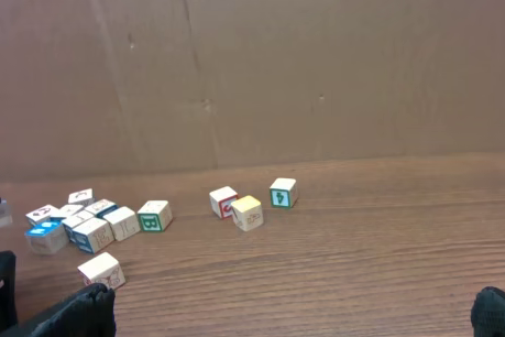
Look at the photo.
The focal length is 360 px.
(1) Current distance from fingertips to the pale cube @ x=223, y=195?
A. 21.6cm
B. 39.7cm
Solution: B
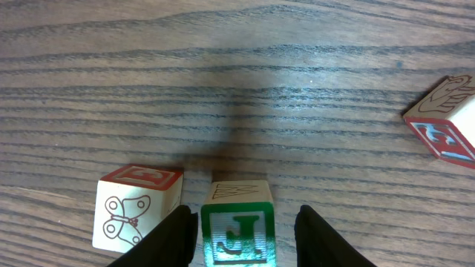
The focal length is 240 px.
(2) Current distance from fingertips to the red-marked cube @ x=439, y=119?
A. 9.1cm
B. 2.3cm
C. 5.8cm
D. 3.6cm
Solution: A
